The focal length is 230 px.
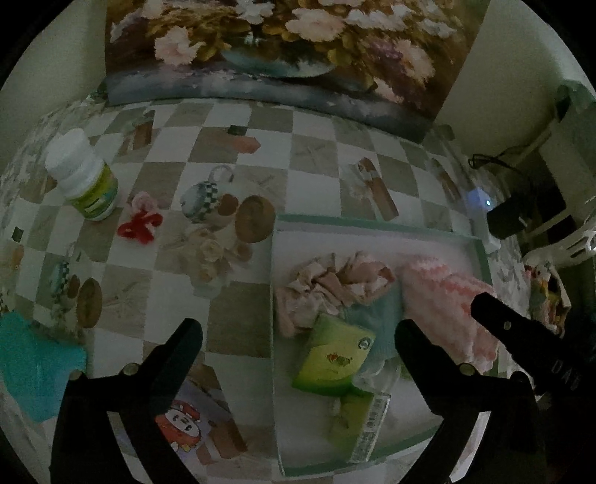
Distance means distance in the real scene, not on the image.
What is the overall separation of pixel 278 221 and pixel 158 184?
15.0 cm

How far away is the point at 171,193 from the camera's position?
0.215 m

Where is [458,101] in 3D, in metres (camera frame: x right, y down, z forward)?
(0.341, -0.325, 0.304)

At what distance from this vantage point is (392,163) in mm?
295

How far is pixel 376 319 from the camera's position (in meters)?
0.186

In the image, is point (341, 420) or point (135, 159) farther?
point (135, 159)

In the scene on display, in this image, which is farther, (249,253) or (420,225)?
(420,225)

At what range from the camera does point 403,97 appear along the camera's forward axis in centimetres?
27.4

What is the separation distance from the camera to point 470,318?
0.475ft

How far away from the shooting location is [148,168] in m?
0.220

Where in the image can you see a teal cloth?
(33,365)

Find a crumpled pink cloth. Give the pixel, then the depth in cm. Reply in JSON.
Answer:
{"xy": [328, 283], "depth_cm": 17.6}

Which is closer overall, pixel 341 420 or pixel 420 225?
pixel 341 420

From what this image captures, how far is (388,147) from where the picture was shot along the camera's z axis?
311 mm

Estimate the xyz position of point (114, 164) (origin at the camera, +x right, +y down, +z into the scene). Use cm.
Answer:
(-24.1, -12.1, 21.2)

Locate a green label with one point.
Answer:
(97, 195)

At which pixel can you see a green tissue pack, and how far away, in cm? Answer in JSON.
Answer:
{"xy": [335, 357], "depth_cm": 15.7}

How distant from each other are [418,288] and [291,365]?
12.8 centimetres

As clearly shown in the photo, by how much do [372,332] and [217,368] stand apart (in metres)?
0.137

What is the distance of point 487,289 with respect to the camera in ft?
0.532

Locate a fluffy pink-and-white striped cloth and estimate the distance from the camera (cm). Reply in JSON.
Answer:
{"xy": [443, 294], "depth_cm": 16.2}

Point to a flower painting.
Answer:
(291,48)

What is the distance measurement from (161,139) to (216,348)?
26.8 cm
